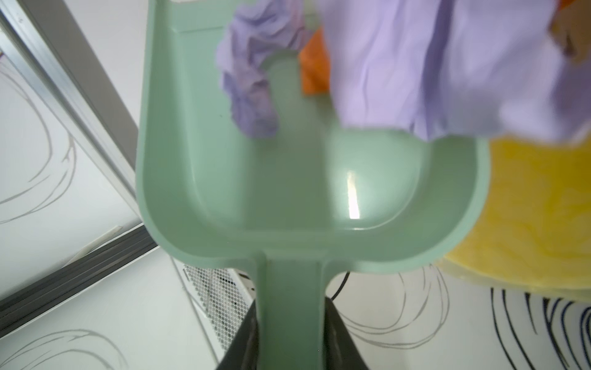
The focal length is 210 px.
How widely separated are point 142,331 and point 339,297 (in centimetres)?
27.0

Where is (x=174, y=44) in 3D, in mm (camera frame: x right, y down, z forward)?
(-65, -73, 113)

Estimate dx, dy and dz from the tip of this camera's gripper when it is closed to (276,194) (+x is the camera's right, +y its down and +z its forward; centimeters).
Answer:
(-0.8, -4.8, 1.7)

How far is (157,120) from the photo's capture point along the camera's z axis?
0.336ft

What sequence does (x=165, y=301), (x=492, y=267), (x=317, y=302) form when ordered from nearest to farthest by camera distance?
(x=317, y=302) < (x=492, y=267) < (x=165, y=301)

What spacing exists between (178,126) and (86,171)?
0.856 ft

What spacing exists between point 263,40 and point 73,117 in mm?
243

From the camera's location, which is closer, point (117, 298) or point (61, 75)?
point (61, 75)

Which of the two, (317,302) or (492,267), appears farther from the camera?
(492,267)

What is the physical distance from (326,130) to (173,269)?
33.2cm

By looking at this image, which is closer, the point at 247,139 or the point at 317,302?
the point at 317,302

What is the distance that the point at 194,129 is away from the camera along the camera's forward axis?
0.116 metres

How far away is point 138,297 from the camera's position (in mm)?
298

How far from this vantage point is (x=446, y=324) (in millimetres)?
276

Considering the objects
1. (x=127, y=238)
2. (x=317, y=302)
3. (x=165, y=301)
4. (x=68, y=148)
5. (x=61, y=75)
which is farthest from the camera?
(x=127, y=238)

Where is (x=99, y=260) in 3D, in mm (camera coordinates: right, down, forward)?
(-299, 104, 318)

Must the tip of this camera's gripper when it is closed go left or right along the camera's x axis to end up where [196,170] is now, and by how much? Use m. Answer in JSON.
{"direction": "left", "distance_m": 0.054}

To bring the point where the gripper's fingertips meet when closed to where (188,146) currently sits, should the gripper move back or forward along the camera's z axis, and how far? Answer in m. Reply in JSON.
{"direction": "forward", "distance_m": 0.023}

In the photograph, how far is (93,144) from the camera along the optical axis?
0.777ft

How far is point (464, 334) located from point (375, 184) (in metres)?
0.304

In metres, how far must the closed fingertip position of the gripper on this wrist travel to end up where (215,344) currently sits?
0.212

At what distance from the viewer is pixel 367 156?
101 millimetres

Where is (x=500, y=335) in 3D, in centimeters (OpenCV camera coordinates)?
(26.6, 17.7, 26.5)

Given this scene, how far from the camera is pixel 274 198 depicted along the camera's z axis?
0.364 feet

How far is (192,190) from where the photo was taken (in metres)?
0.117

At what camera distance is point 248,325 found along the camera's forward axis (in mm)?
73

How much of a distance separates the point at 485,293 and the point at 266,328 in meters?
0.376
